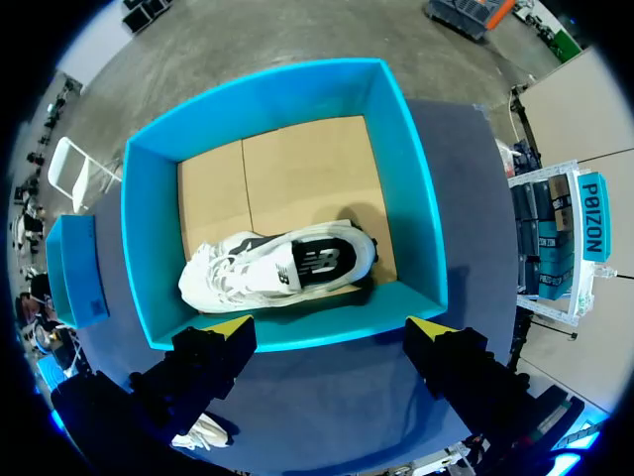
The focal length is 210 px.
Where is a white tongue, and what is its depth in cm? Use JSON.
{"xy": [271, 273], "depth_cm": 22.2}
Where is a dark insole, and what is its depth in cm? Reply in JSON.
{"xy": [322, 260], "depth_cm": 27.2}
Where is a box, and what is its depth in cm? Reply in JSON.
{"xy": [267, 101], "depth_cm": 22.5}
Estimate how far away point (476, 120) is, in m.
0.322
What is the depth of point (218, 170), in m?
0.305
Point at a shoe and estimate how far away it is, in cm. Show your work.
Location: (248, 272)
Edge pixels: (273, 236), (281, 305)
Size in the image = √((281 − 273)² + (305 − 236)²) = 69 px
Physical size ≈ 8.0 cm
Depth = focal length × physical size / size in the image = 210 × 8.0 / 69 = 24.3 cm
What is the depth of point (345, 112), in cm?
29.5
